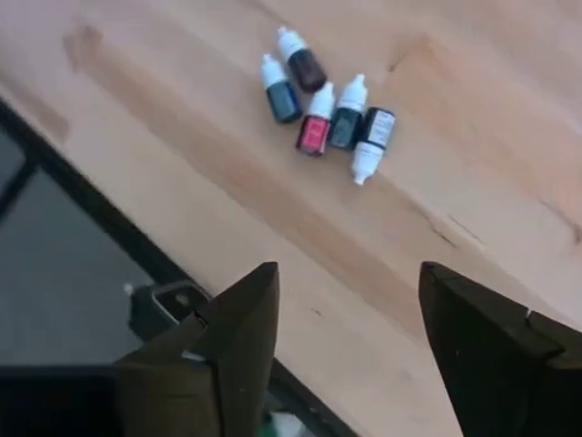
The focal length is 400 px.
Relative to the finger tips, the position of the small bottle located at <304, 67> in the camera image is higher.
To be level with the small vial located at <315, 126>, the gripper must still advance 15.9 cm.
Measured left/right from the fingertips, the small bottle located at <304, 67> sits 2.1 cm to the left.
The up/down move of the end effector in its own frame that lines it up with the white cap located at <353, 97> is 3.8 cm up.
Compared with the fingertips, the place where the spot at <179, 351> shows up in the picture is lower.
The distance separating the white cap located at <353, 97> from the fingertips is 16.8 cm.
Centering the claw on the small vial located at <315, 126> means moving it 1.4 cm to the left and 2.0 cm up.
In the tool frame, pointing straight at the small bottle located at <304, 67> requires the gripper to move up.
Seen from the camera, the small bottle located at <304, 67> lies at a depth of 25.6 cm.
